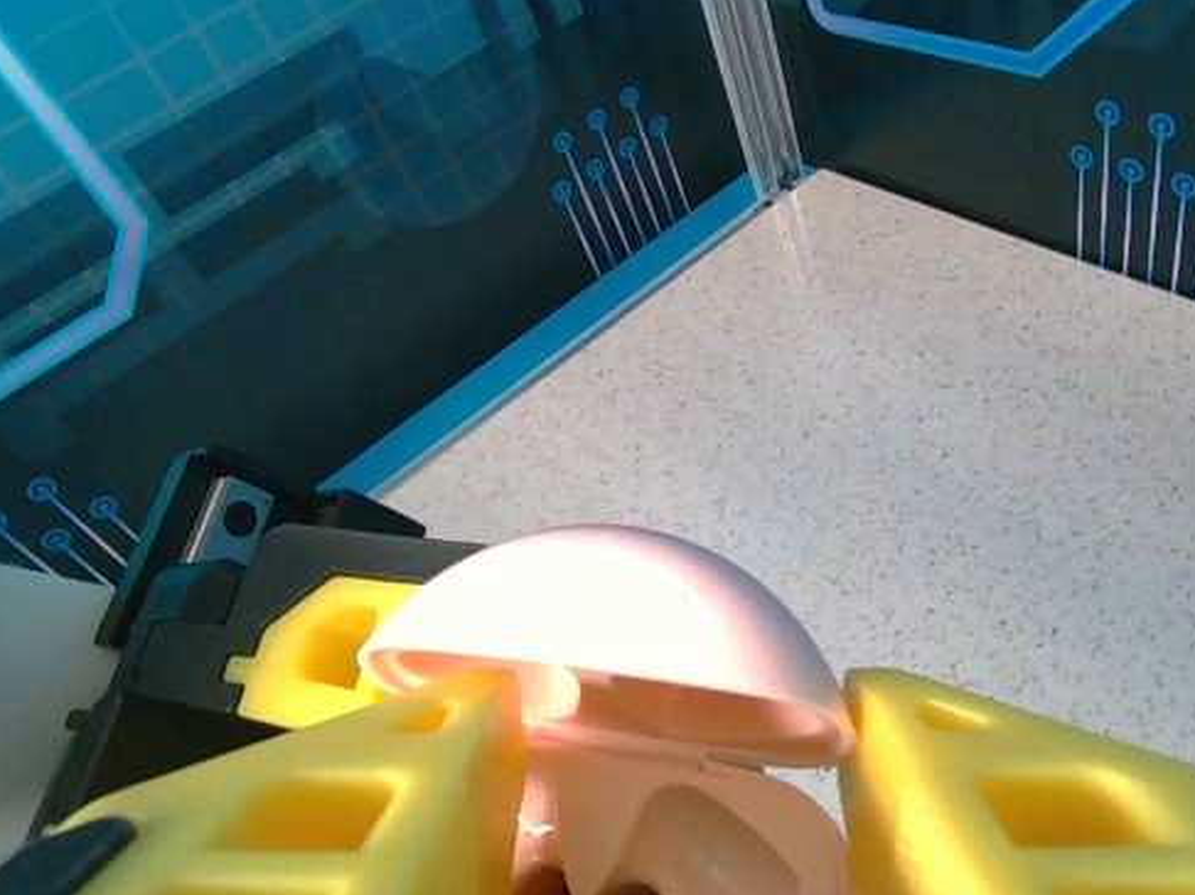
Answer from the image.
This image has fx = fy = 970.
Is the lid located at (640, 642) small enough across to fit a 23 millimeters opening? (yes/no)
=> No.
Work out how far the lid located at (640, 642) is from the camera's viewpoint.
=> About 8.4 centimeters.
